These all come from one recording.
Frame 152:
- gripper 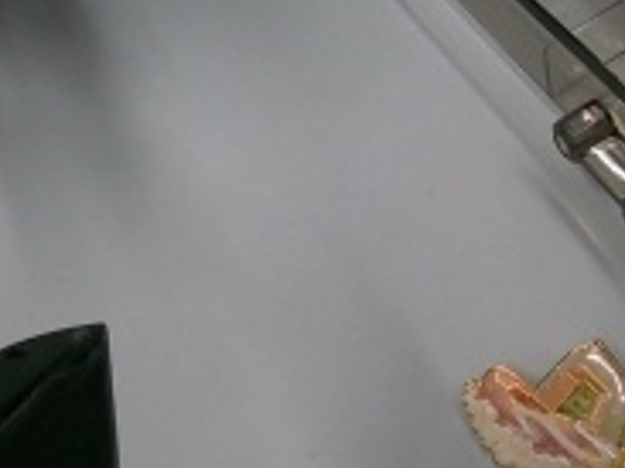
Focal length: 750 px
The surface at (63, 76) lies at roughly 25.8 centimetres from the camera.
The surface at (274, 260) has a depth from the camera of 19.2 centimetres.
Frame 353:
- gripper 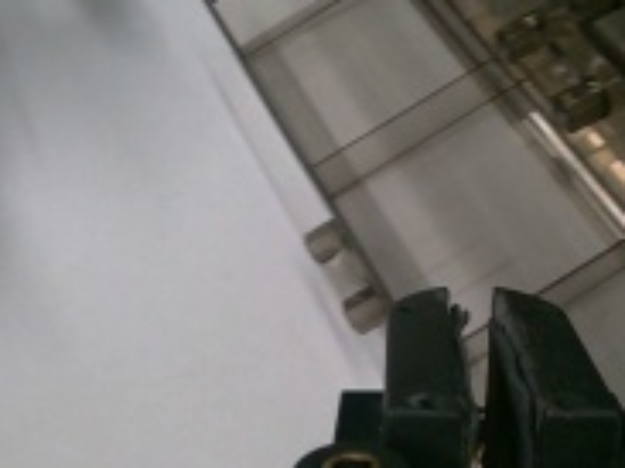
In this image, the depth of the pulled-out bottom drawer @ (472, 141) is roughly 23.5 centimetres.
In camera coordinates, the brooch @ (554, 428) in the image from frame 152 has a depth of 13.9 centimetres.
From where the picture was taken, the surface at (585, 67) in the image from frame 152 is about 15.6 centimetres away.
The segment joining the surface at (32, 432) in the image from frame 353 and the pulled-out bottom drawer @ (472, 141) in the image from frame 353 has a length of 16.4 centimetres.
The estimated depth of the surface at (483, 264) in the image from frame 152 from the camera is 17.1 centimetres.
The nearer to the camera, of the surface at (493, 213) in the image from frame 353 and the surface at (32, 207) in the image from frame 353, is the surface at (493, 213) in the image from frame 353.
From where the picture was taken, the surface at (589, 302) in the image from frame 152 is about 15.8 centimetres away.
